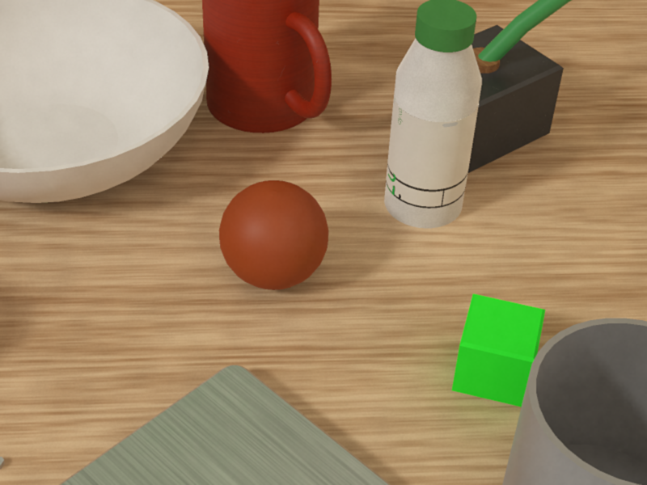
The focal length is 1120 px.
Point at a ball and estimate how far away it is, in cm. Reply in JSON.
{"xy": [273, 234], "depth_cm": 55.1}
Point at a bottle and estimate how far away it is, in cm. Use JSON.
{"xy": [433, 117], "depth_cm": 57.8}
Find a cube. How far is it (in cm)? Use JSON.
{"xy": [497, 349], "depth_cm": 51.7}
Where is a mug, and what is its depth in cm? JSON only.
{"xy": [265, 63], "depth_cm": 65.5}
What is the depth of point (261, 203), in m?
0.556
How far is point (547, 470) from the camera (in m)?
0.427
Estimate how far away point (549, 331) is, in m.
0.576
